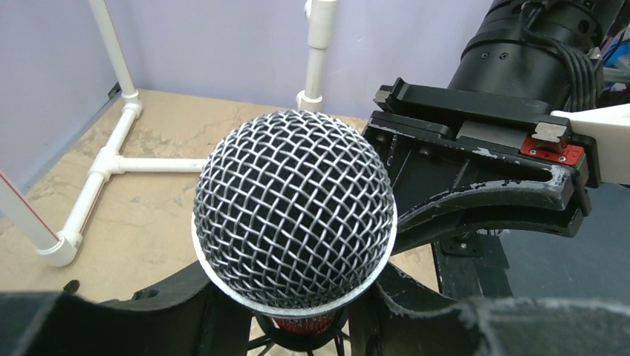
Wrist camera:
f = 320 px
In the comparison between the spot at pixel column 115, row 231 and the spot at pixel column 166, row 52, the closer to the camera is the spot at pixel column 115, row 231.
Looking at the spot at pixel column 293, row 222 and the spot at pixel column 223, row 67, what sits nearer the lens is the spot at pixel column 293, row 222.
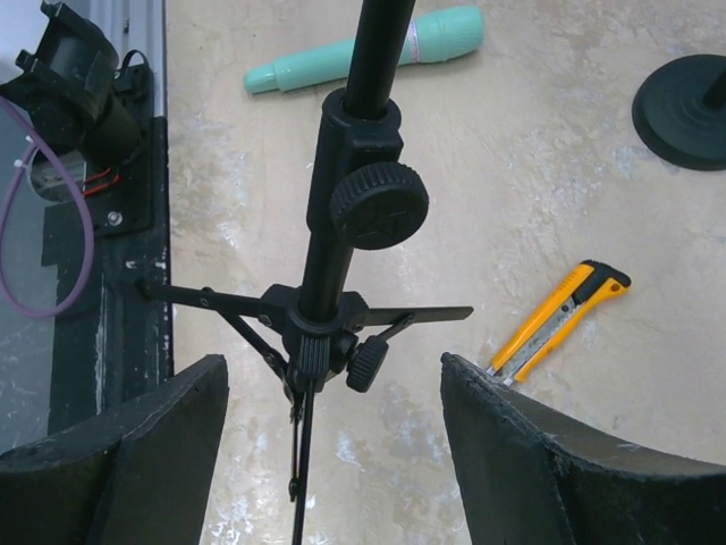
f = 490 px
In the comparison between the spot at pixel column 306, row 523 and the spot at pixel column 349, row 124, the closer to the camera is the spot at pixel column 349, row 124.
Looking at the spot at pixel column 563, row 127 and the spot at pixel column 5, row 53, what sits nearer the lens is the spot at pixel column 5, row 53.
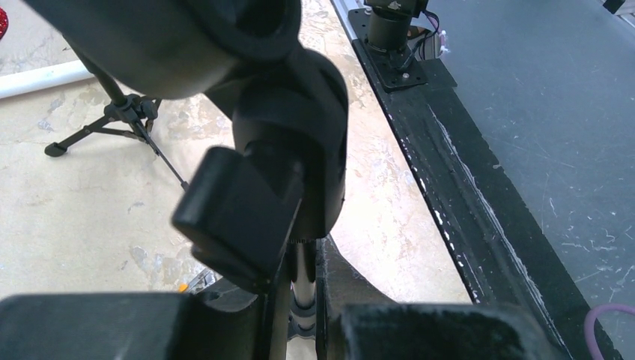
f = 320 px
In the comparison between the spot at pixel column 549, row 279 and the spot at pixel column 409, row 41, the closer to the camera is the spot at pixel column 549, row 279.
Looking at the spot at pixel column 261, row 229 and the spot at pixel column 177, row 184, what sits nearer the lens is the spot at pixel column 261, row 229.
